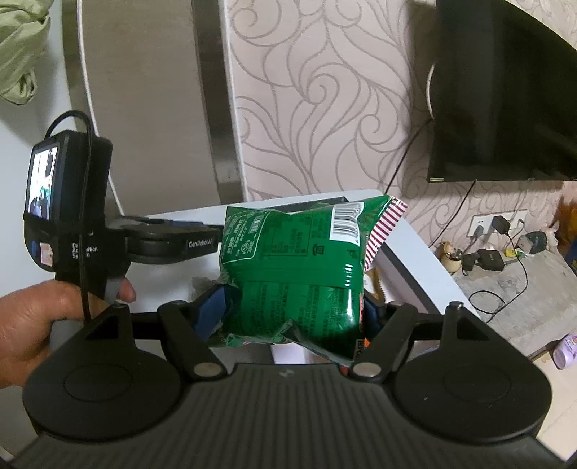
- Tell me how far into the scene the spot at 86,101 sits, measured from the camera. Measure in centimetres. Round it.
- Close to 42 centimetres.
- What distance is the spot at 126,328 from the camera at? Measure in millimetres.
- Depth: 67 millimetres.
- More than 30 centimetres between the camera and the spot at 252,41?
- Yes.
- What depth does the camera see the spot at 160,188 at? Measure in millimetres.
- 568 millimetres from the camera.
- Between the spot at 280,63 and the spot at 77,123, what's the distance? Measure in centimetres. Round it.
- They're about 48 centimetres apart.
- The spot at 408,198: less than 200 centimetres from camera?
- Yes.
